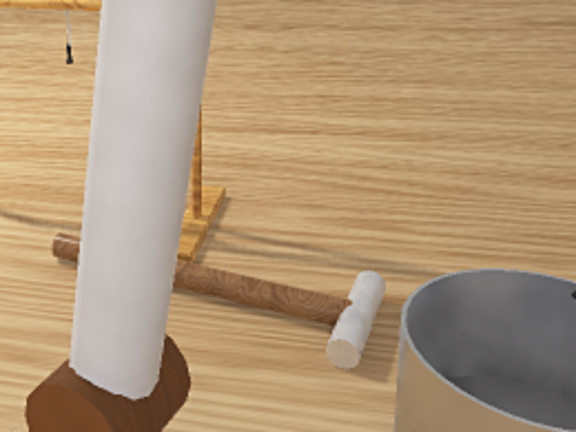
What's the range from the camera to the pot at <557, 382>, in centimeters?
about 64.6 cm
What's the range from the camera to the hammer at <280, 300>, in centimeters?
about 70.0 cm
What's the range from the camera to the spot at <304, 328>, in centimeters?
about 69.8 cm
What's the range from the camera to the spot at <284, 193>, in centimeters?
about 93.1 cm
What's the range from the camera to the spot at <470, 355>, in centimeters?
about 64.8 cm
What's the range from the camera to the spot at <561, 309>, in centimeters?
about 62.2 cm
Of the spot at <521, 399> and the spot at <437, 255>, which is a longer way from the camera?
the spot at <437, 255>
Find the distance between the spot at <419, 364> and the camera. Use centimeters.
about 51.7 cm
